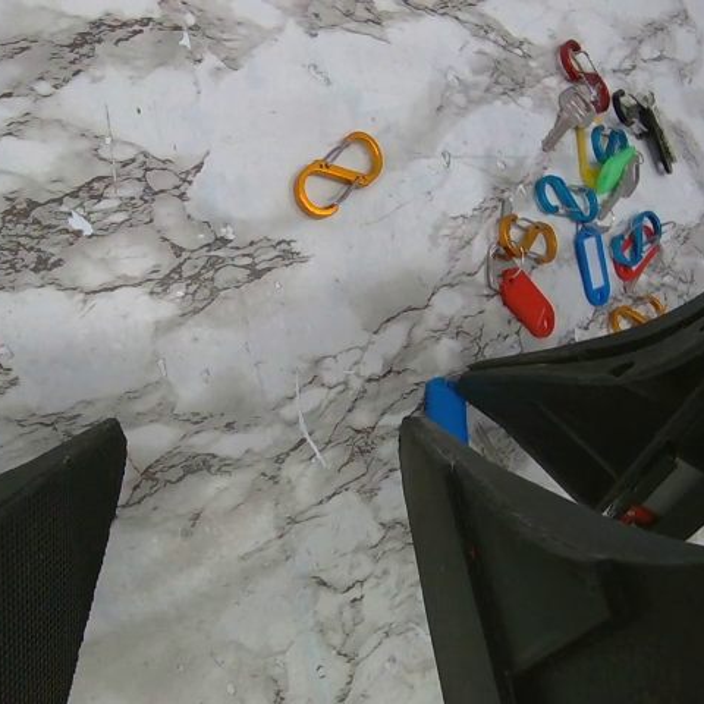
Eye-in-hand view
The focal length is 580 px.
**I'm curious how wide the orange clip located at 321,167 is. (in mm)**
19 mm

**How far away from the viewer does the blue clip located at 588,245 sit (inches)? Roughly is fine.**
13 in

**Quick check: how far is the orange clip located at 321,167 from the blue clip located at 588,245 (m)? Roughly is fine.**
0.19 m

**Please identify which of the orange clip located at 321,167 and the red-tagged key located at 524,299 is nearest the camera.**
the orange clip

